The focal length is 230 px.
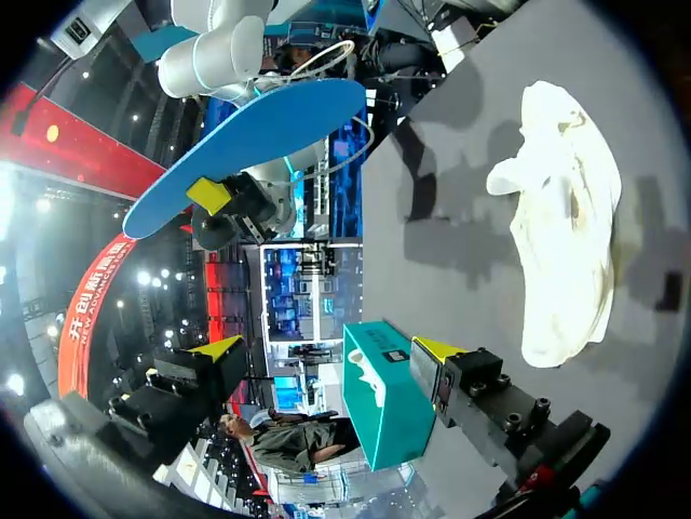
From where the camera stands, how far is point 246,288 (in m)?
5.604

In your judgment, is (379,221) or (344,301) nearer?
(379,221)

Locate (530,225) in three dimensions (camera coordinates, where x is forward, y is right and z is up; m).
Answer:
(0.142, 0.164, 0.029)

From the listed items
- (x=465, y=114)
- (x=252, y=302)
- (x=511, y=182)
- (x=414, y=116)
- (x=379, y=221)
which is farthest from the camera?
(x=252, y=302)

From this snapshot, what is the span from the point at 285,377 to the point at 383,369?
6.251 m

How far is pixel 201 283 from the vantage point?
5.382 meters

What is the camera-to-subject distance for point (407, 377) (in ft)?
1.277

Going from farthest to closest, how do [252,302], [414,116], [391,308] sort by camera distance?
[252,302], [391,308], [414,116]

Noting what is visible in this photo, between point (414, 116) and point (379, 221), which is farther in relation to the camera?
point (379, 221)

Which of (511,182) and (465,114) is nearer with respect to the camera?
(511,182)

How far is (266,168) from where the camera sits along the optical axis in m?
0.348

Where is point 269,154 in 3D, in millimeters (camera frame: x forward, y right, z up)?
(184, -62, 94)

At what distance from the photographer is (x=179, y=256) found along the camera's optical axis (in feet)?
15.460

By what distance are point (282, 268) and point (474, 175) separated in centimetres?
523.1

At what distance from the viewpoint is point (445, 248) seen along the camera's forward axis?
16.55 inches

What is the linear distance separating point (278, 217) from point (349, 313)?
4.189 m

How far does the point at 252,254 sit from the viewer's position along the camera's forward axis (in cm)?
562.9

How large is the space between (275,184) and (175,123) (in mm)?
6005

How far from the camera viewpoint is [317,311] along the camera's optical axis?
516.5cm

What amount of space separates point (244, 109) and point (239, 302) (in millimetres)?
6150

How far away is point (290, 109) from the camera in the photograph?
0.142 metres

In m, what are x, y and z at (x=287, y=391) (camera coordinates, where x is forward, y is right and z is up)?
(5.540, -1.424, -3.727)

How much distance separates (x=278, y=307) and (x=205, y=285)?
2.158 metres
